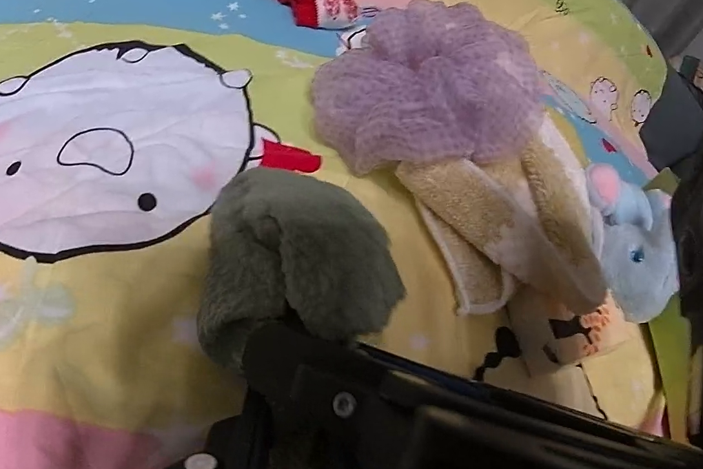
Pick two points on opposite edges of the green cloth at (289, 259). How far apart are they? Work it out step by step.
Physical size ≈ 5.5 cm
Opposite edges: (205, 285), (385, 231)
Size in pixels = √((385 - 205)² + (285 - 231)²) = 188 px
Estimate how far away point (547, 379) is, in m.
0.17
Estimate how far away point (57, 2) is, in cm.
19.1
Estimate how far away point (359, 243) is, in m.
0.11
